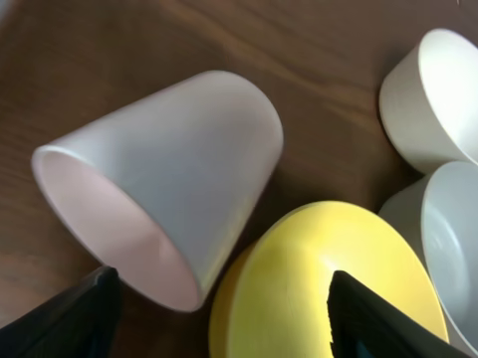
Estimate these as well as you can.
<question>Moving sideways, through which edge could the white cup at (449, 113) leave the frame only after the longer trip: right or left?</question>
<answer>left</answer>
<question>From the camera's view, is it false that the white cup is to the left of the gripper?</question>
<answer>yes</answer>
